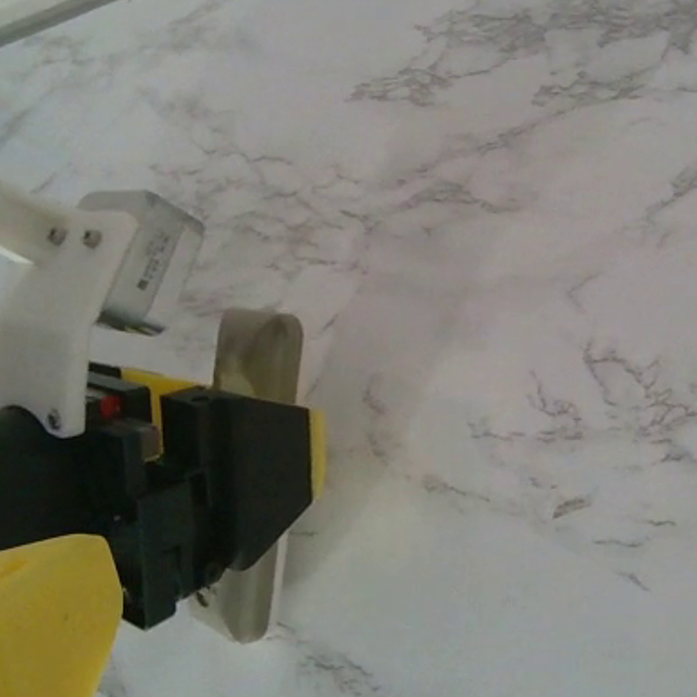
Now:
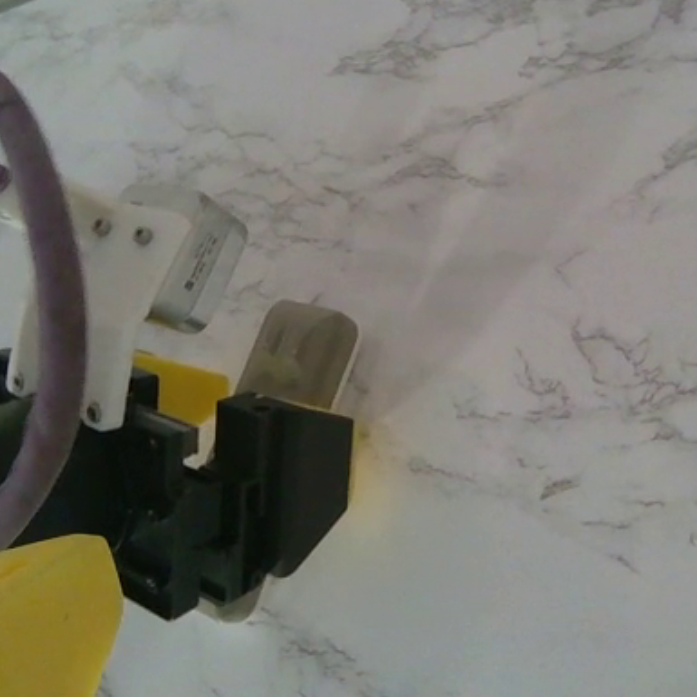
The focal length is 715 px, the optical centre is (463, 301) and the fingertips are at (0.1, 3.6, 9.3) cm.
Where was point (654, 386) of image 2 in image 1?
[664, 408]
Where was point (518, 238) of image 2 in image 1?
[531, 262]
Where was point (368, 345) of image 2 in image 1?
[385, 366]
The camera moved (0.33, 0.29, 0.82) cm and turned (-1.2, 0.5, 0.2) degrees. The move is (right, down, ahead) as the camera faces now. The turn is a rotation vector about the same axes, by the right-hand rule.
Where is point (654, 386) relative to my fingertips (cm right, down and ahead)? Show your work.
Match in image 1: (664, 408)
Lens distortion: small
Without the rotation = (664, 408) rotated by (1.2, -0.5, -0.2) degrees = (657, 392)
Disparity in y = 392 − 386 = 6 px, too small to triangulate
Depth ≈ 25.4 cm
Right of the camera = (x − centre x) × depth / focal length = (654 − 463) × 25.4 / 715 = 6.8 cm
Down from the camera = (y − centre y) × depth / focal length = (386 − 301) × 25.4 / 715 = 3.0 cm
From the fingertips = (right, down, depth) − fingertips = (6.8, 3.0, 25.4) − (0.1, 3.6, 9.3) = (6.7, -0.6, 16.1) cm
Would the fingertips close on that exact spot? no
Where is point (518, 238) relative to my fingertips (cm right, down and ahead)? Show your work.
Match in image 1: (531, 262)
Lens distortion: small
Without the rotation = (531, 262) rotated by (1.2, -0.5, -0.2) degrees = (525, 247)
Disparity in y = 247 − 238 = 9 px, too small to triangulate
Depth ≈ 30.2 cm
Right of the camera = (x − centre x) × depth / focal length = (518 − 463) × 30.2 / 715 = 2.3 cm
Down from the camera = (y − centre y) × depth / focal length = (238 − 301) × 30.2 / 715 = -2.7 cm
From the fingertips = (right, down, depth) − fingertips = (2.3, -2.7, 30.2) − (0.1, 3.6, 9.3) = (2.2, -6.3, 20.9) cm
Would the fingertips close on that exact spot? no
